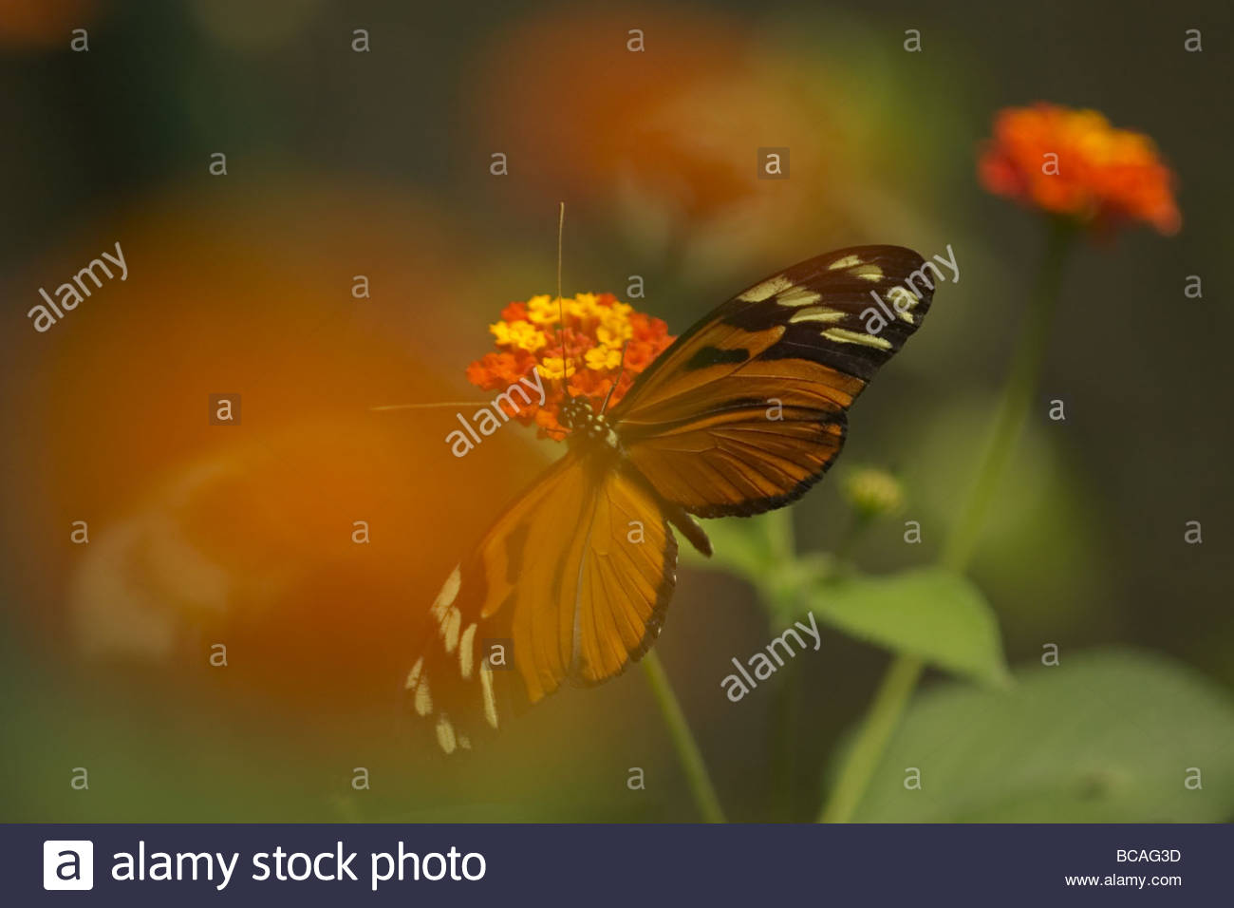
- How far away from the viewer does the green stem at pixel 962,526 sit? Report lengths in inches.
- around 9.3 inches
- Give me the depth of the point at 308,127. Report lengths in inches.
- around 12.3 inches
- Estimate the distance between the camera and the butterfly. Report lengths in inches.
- around 8.1 inches
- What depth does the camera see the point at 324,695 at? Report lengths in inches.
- around 9.4 inches
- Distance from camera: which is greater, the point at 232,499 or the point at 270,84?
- the point at 270,84
